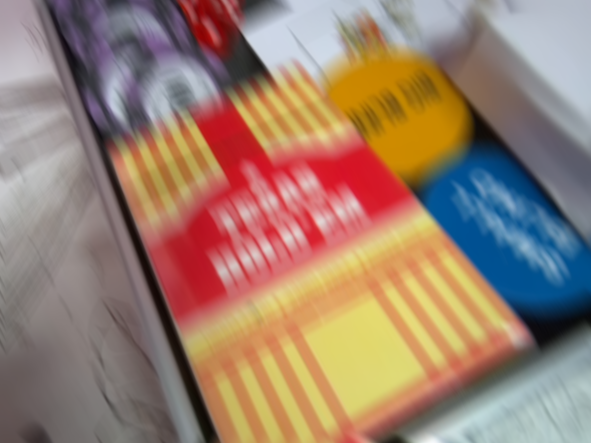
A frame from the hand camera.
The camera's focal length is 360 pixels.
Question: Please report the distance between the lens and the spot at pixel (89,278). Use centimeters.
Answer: 11.5

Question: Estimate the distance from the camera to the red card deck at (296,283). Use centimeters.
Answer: 8.1

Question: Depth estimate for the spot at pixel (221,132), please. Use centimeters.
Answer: 10.2

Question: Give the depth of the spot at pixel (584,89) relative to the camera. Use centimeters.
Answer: 10.0

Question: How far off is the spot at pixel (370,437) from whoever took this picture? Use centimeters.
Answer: 6.7

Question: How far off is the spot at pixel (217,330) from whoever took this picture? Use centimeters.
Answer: 7.4

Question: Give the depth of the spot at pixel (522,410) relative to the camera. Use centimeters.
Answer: 10.9

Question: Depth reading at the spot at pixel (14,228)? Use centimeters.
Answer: 12.2

